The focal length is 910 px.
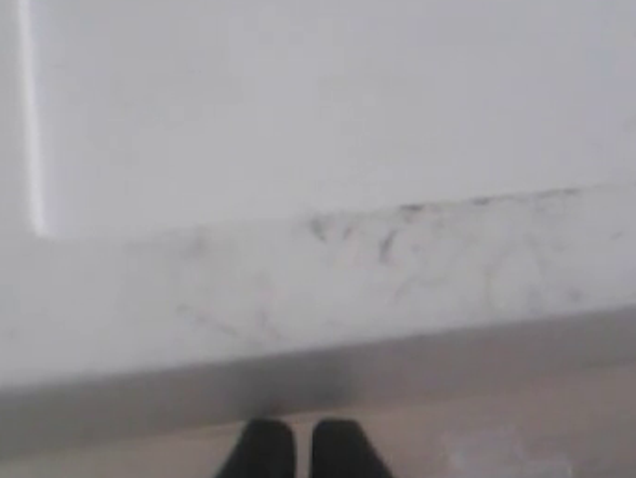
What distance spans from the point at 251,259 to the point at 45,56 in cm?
4.3

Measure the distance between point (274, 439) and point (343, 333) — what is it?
1.5 cm

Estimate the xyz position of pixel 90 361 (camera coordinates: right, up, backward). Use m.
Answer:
(-0.026, -0.014, -0.103)

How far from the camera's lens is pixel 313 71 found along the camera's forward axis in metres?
0.132

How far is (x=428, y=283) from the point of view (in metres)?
0.114

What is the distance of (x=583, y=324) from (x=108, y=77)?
0.072 m

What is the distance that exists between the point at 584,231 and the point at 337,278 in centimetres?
3.4

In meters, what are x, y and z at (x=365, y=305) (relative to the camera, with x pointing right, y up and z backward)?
(0.006, -0.008, -0.112)

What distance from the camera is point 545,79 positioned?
0.446 ft

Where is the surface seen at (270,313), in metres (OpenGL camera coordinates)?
(-0.006, -0.009, -0.109)

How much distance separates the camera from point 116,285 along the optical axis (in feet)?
0.357

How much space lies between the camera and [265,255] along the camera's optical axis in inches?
4.48

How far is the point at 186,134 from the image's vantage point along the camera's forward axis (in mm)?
123

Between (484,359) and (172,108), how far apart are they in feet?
0.177

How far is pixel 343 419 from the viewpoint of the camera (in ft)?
0.409

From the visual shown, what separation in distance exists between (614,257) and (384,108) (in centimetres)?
3.7

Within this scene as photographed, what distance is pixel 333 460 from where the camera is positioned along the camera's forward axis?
0.328ft

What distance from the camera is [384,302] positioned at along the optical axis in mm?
112
